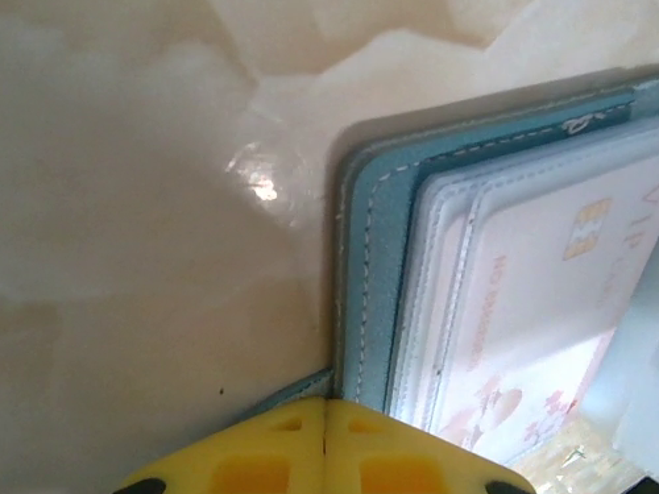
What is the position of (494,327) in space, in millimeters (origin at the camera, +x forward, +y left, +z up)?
(95, -30, -15)

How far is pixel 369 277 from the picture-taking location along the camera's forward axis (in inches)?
3.04

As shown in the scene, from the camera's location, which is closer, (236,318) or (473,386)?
(236,318)

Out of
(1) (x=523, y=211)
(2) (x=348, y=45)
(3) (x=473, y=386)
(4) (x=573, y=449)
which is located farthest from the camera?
(4) (x=573, y=449)

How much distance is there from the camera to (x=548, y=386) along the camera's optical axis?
0.124 metres

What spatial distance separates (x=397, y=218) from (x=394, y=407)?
0.129 feet

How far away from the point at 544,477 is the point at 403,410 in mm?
141

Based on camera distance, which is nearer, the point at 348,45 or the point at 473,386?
the point at 348,45

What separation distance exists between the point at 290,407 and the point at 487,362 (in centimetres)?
4.0

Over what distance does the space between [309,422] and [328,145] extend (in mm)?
44

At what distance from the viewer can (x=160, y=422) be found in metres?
0.077

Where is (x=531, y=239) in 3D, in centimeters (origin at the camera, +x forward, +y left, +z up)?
(8.6, -3.3, 0.1)

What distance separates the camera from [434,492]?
0.071 metres

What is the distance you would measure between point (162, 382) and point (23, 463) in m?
0.020

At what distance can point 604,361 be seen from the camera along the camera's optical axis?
138mm

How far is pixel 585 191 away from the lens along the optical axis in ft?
0.285

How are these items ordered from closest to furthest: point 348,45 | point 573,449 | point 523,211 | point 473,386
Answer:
1. point 348,45
2. point 523,211
3. point 473,386
4. point 573,449

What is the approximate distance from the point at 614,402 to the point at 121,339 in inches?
5.13

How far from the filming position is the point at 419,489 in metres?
0.074

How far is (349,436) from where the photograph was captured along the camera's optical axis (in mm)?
77

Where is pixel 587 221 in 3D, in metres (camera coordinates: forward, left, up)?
(0.092, -0.046, 0.004)

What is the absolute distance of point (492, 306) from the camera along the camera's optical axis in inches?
3.56

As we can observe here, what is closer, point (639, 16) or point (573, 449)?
point (639, 16)
